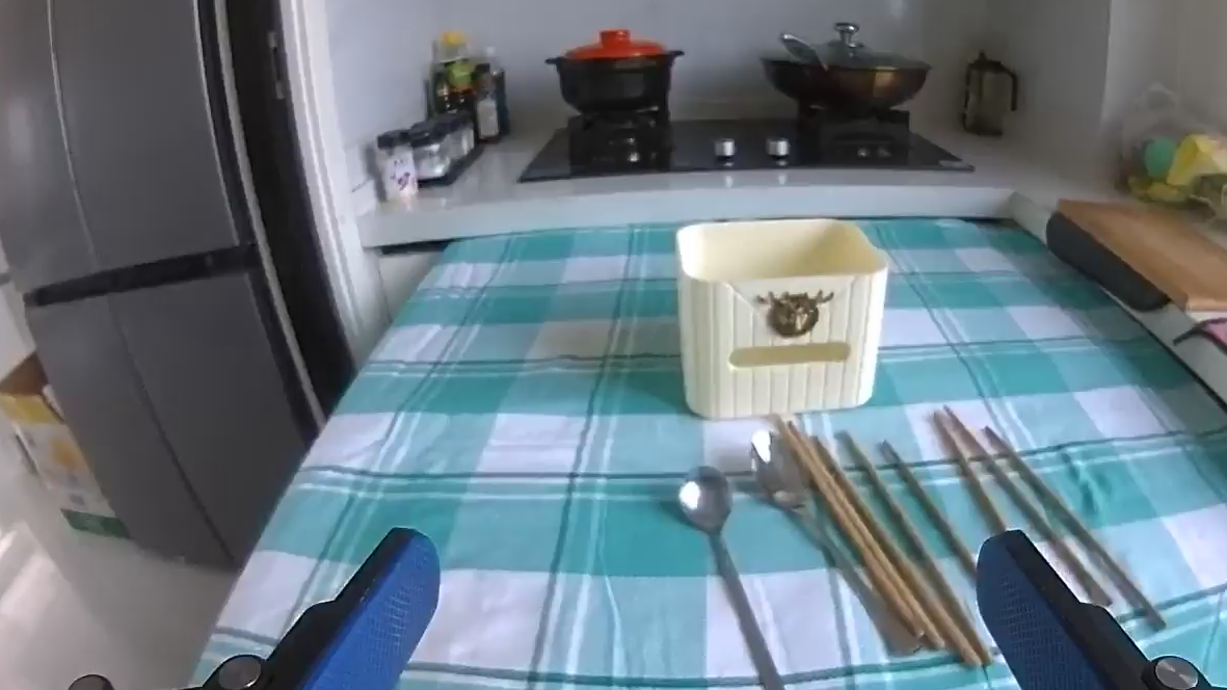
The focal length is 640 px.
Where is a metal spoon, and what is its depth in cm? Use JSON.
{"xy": [781, 482], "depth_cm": 43.9}
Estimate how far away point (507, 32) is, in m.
1.252
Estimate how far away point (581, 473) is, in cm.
47.1
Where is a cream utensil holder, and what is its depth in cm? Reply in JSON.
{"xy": [781, 304], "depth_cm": 47.3}
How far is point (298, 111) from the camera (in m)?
0.711
